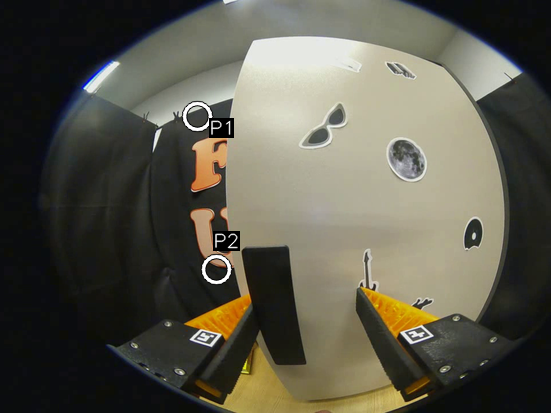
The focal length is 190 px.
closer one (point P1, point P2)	Point P2
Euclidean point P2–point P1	90.9 centimeters
